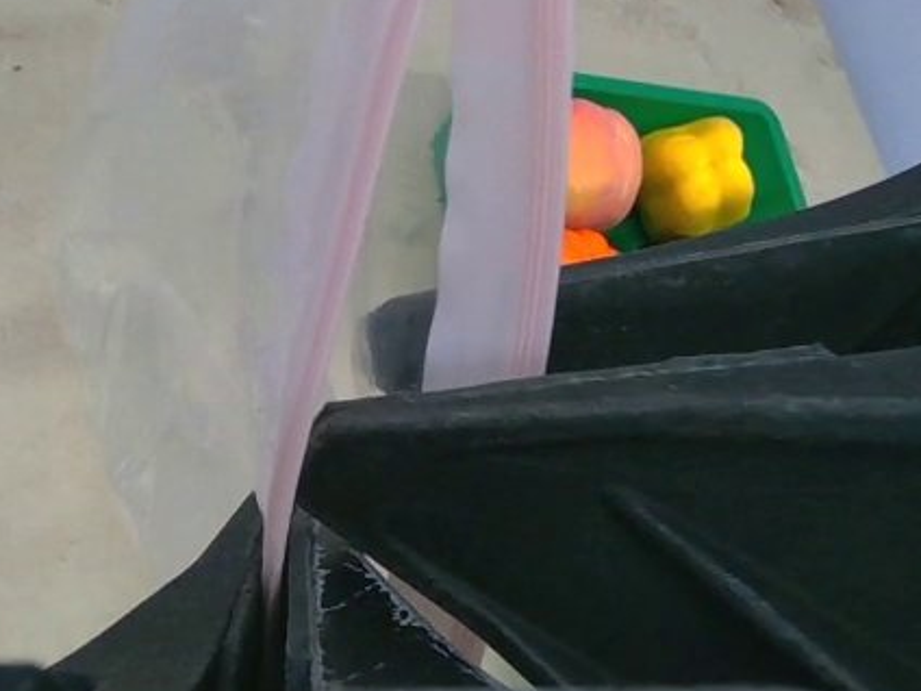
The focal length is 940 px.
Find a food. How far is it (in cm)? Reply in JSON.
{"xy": [609, 153], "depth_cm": 50.6}
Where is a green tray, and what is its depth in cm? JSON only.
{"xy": [659, 105], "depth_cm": 56.3}
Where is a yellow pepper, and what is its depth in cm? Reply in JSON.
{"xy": [698, 179], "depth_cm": 52.9}
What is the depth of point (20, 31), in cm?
46.2
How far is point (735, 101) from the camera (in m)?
0.594
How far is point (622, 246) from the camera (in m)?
0.574
